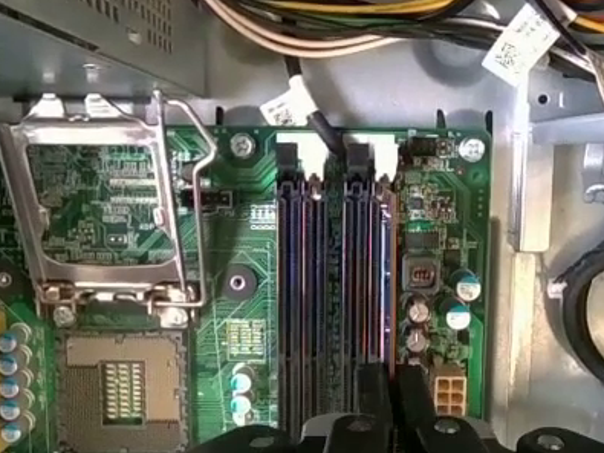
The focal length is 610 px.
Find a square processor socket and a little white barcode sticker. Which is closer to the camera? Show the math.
Square processor socket: at (121, 403), depth ≈ 19.8 cm
Little white barcode sticker: at (528, 35), depth ≈ 16.4 cm
Comparison: 16.4 < 19.8
Answer: little white barcode sticker
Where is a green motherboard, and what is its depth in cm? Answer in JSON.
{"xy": [352, 265], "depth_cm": 18.9}
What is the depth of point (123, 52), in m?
0.121
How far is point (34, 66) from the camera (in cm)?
12.1
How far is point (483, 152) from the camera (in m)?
0.193
